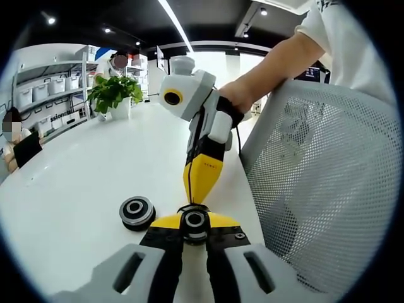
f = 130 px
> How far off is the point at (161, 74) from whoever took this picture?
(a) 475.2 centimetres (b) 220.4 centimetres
(a) 475.2 centimetres
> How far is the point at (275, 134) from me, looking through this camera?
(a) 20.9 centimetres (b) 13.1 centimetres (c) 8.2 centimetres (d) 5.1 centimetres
(a) 20.9 centimetres
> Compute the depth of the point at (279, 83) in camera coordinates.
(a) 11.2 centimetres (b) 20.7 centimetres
(b) 20.7 centimetres
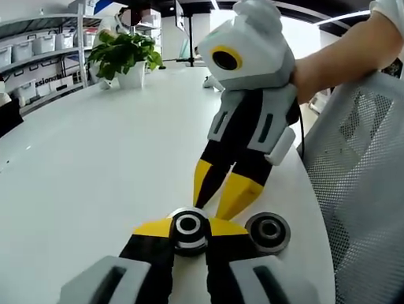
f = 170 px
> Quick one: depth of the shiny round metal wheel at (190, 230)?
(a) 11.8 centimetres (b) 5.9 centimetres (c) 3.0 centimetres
(a) 11.8 centimetres
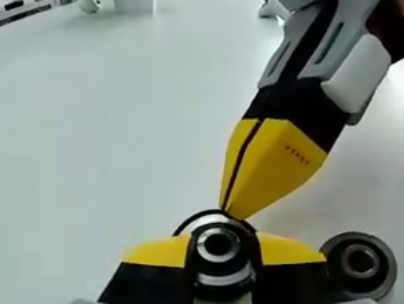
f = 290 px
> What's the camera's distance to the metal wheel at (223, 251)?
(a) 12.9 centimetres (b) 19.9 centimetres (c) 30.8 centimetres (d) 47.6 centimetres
(a) 12.9 centimetres
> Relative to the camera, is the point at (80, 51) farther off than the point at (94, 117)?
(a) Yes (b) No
(a) Yes
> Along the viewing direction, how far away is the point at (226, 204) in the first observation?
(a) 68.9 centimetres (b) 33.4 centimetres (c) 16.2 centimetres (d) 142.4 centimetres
(c) 16.2 centimetres
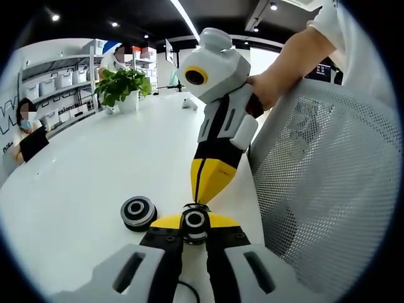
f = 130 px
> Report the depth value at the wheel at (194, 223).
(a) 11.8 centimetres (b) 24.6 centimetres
(a) 11.8 centimetres
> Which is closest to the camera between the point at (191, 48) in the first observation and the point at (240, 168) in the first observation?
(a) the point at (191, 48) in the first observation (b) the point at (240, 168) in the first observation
(b) the point at (240, 168) in the first observation
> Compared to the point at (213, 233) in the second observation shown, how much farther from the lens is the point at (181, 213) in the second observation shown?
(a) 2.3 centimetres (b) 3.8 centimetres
(b) 3.8 centimetres
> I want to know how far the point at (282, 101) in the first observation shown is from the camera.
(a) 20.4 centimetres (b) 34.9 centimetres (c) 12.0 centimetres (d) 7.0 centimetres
(a) 20.4 centimetres
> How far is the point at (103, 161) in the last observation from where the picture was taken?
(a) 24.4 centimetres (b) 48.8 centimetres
(a) 24.4 centimetres
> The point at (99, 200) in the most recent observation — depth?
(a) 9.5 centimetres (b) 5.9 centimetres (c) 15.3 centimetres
(c) 15.3 centimetres
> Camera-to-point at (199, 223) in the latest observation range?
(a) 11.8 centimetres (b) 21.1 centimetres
(a) 11.8 centimetres
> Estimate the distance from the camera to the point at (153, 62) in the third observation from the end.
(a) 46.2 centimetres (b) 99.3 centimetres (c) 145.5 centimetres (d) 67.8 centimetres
(d) 67.8 centimetres
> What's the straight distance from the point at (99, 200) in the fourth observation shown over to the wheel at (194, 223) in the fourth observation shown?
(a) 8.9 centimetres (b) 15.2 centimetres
(b) 15.2 centimetres
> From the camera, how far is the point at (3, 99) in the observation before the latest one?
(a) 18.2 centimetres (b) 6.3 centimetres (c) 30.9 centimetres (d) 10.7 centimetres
(c) 30.9 centimetres
